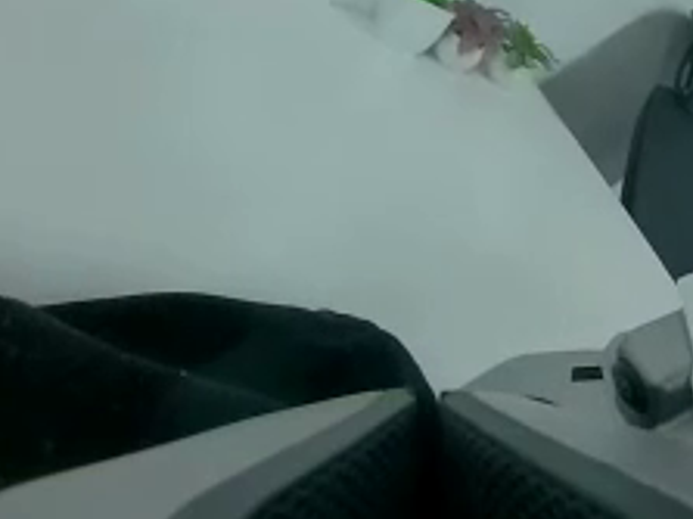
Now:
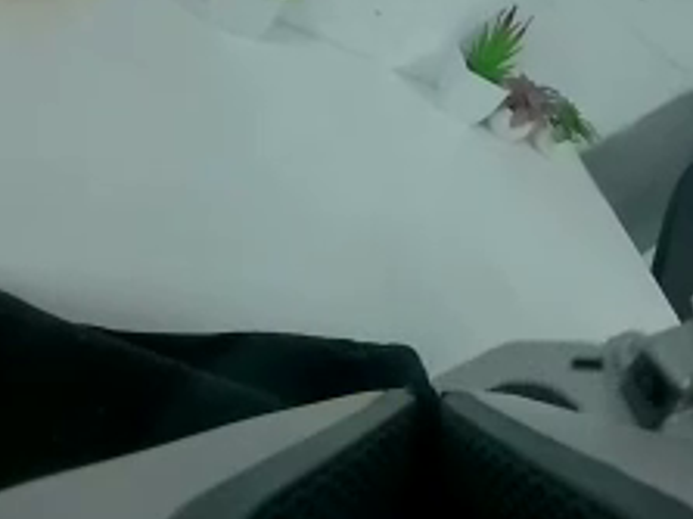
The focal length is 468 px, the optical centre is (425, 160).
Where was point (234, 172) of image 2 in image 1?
[131, 116]
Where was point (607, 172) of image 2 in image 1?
[568, 100]
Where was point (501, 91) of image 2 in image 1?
[446, 15]
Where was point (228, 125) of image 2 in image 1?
[126, 66]
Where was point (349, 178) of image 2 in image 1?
[271, 115]
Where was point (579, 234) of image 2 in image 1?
[541, 164]
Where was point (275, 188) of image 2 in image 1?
[180, 130]
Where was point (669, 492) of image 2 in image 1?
on the gripper
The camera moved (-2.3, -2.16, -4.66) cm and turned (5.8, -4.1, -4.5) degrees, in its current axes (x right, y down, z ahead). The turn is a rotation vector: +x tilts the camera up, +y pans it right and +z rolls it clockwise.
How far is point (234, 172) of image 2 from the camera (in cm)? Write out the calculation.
Same point in image 1: (131, 116)
Lens distortion: too large to triangulate
Estimated depth ~ 31.9 cm
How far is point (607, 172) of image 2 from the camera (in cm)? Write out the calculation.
Same point in image 1: (568, 100)
Lens distortion: small
Without the rotation = (568, 100) rotated by (-5.8, 4.1, 4.5) degrees = (607, 160)
Disparity in y = 160 - 172 = -12 px
Pixels from centre = 160 - 160 = 0 px
Depth = (focal length * move down - pixels from centre * move ahead) / disparity = (468 * (-2.16) - 0 * (-4.66)) / (-12) = (-1010.88 - 0) / (-12) = -1010.88 / (-12) = 84.2 cm
